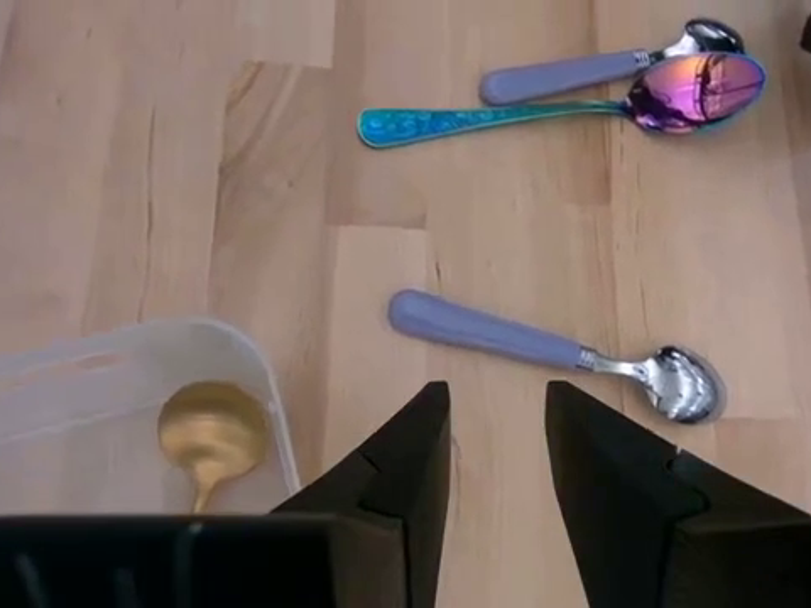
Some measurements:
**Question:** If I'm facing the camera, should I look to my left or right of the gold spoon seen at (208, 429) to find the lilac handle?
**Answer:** left

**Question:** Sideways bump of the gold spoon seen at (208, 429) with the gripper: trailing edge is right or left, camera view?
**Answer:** right

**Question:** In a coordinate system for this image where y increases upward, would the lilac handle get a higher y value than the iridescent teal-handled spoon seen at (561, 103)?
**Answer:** no

